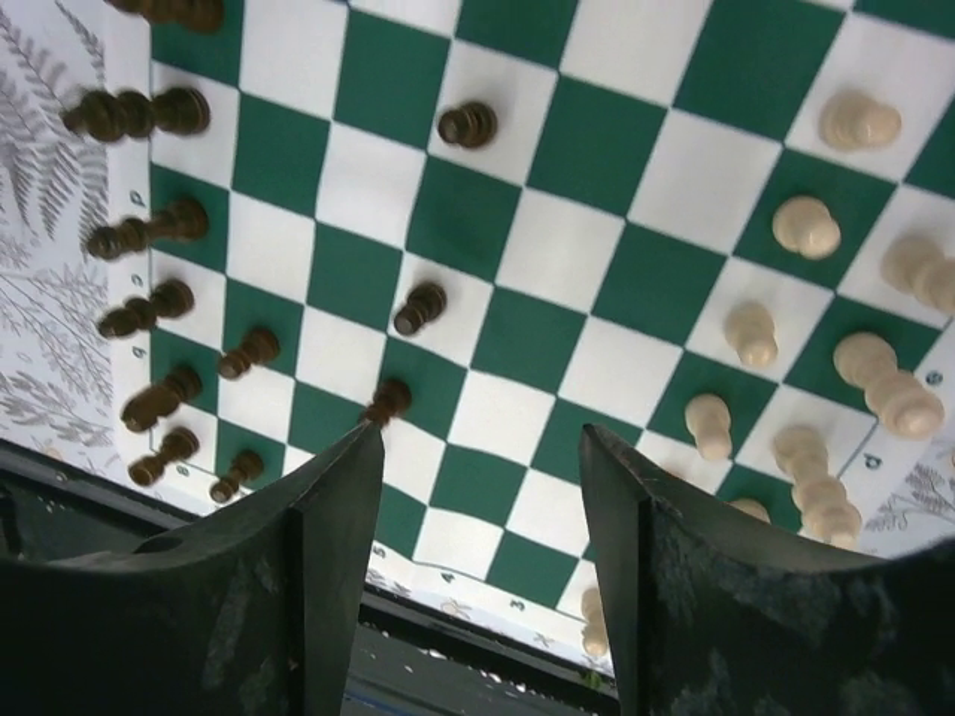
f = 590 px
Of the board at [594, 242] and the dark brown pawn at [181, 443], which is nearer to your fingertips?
The board
